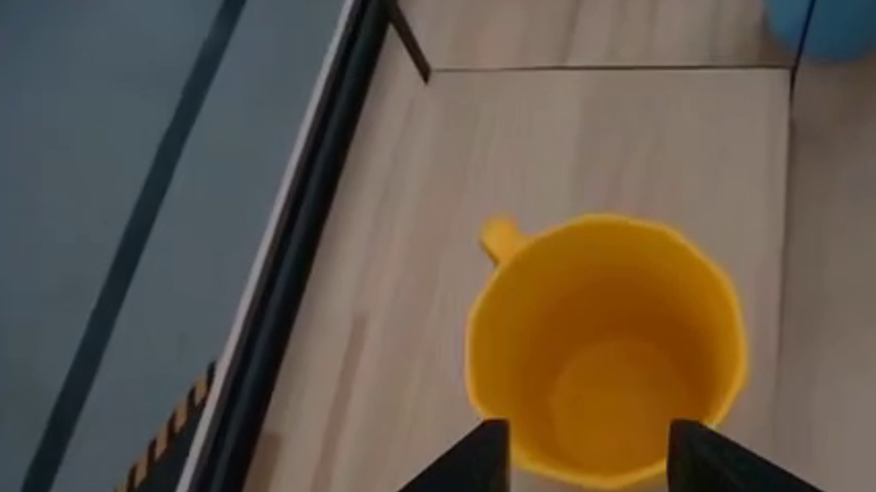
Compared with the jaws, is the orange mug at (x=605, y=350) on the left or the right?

Right.

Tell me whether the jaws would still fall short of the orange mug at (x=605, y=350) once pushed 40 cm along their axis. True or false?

False.

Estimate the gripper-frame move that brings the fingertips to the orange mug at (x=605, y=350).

1.8 cm right, 4.8 cm down and 17.3 cm forward.

